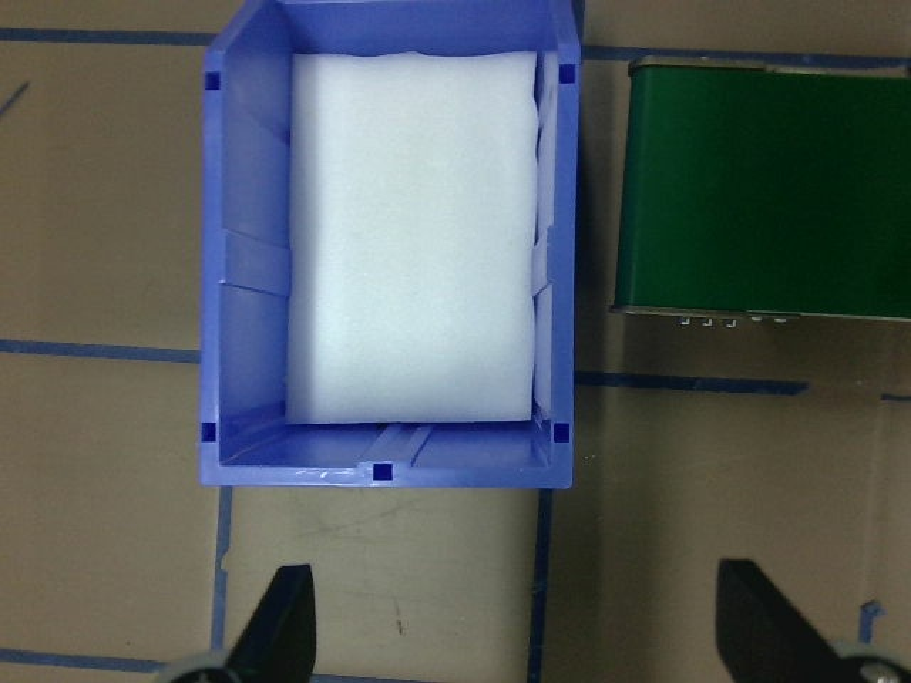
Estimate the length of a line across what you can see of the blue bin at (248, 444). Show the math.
Actual span ~ 19.6 cm
Edge pixels: (203, 240), (572, 244)
Span in the image = sqrt((572 - 203)**2 + (244 - 240)**2) = 369 px
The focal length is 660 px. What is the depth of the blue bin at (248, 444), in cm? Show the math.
Distance = focal length * actual span / span in the image = 660 * 19.6 / 369 = 35.1 cm
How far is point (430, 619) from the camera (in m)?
0.487
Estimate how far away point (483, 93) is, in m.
0.447
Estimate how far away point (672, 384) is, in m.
0.474
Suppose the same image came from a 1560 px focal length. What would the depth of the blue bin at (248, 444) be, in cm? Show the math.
Distance = focal length * actual span / span in the image = 1560 * 19.6 / 369 = 82.9 cm
